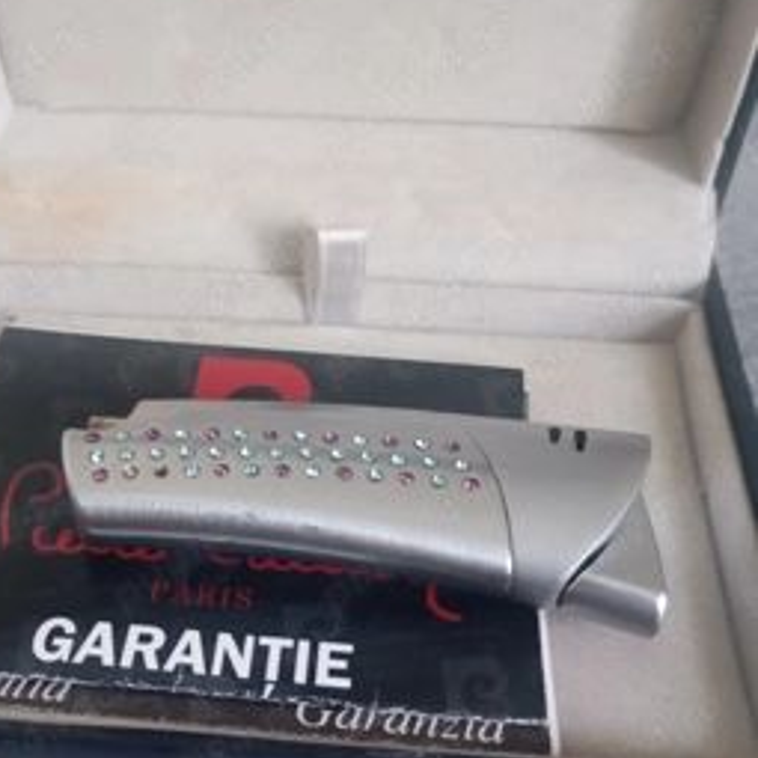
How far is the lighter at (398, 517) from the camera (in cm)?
12.7
